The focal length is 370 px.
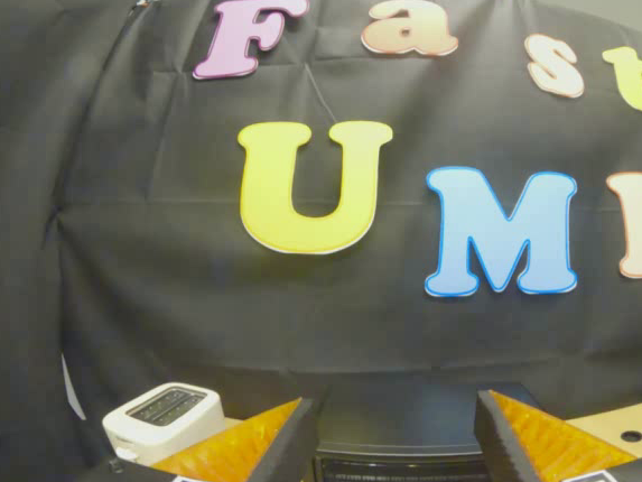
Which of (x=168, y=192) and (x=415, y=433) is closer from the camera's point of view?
(x=415, y=433)

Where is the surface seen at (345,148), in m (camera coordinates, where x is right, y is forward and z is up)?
(0.050, 0.775, 0.234)

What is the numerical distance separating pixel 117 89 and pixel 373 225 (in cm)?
87.0

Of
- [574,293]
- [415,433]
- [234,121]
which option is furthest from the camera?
[234,121]

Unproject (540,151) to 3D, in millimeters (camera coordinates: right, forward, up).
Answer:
(520, 722, 250)

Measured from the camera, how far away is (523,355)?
0.671 m

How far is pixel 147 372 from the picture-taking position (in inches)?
30.12

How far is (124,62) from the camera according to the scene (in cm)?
85.5

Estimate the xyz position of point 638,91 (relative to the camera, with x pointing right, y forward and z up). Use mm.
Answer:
(952, 686, 549)

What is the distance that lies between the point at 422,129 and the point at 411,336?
530 mm

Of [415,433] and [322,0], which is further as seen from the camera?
[322,0]

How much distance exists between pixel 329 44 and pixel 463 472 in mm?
1113

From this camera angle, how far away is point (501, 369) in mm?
676

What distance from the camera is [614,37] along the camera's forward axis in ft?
2.316

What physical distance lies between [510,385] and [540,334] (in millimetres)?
216

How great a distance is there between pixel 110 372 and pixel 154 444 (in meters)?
0.498

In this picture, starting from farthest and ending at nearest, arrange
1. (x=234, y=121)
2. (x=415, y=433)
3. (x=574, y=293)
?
(x=234, y=121), (x=574, y=293), (x=415, y=433)

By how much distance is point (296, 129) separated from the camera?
0.796 metres

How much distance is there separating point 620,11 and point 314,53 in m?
1.274

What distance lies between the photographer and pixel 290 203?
77.1 cm

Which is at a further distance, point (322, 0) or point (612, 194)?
point (322, 0)

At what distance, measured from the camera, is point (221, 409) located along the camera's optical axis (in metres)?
0.574

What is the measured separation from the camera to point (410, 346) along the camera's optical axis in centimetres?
71.3
